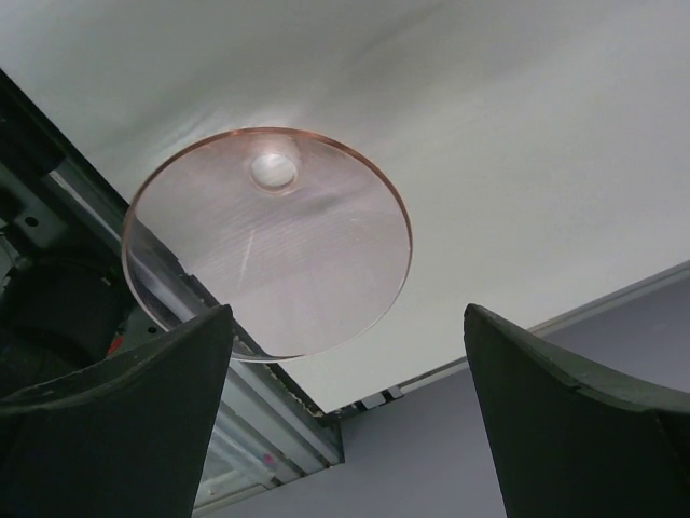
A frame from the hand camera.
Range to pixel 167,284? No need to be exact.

Roughly 288 mm

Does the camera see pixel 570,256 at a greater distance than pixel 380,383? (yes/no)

No

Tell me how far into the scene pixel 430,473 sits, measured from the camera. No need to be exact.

Roughly 402 mm

